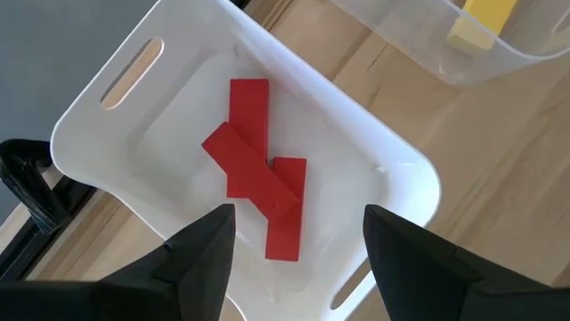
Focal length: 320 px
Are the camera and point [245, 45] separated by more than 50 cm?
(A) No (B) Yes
A
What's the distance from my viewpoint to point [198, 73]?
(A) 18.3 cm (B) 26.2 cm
B
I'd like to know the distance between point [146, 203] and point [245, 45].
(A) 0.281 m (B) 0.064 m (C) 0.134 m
C
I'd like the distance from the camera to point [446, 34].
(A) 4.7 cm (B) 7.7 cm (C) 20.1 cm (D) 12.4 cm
C
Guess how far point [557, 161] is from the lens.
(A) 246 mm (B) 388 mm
A
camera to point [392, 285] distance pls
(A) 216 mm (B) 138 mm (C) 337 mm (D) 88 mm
D
